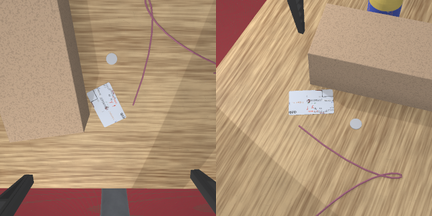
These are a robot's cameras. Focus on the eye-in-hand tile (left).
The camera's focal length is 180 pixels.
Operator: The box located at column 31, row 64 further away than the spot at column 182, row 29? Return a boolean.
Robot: false
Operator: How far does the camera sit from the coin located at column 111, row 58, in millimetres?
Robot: about 357 millimetres
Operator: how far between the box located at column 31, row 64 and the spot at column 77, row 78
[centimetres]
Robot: about 7.7 centimetres
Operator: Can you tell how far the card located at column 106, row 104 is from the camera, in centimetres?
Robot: about 38.5 centimetres
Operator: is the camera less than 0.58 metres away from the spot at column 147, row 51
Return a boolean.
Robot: true
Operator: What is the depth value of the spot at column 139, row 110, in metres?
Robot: about 0.389 metres
